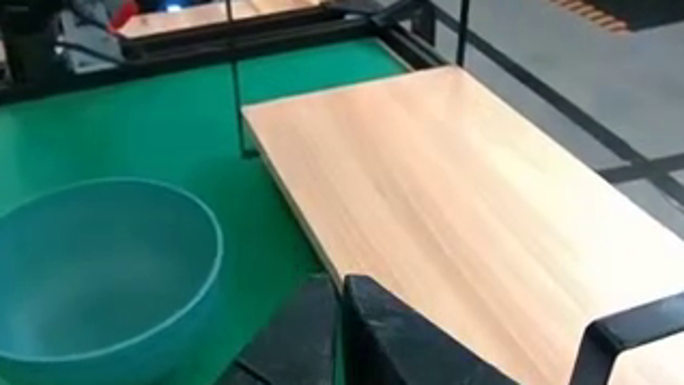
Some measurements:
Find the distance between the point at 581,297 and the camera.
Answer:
37.9 centimetres
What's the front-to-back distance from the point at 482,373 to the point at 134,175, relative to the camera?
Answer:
48.2 centimetres
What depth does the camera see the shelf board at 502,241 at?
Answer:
41.7 centimetres
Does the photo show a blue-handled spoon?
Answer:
no
